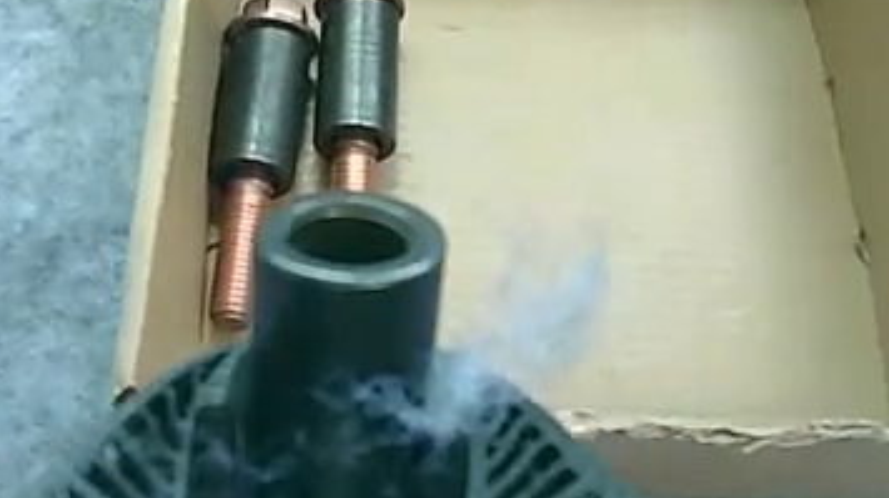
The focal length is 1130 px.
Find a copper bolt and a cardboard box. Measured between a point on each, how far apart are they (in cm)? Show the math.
Copper bolt: at (246, 198), depth ~ 23.1 cm
Cardboard box: at (689, 48), depth ~ 27.2 cm
Gap across the image ~ 10.7 cm
Depth gap = 27.2 - 23.1 = 4.1 cm
Straight-line distance = sqrt(gap across the image**2 + depth gap**2) = sqrt(10.7**2 + 4.1**2) = 11.5 cm
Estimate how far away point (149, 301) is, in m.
0.179
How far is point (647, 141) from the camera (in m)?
0.257
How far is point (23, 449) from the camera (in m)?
0.215
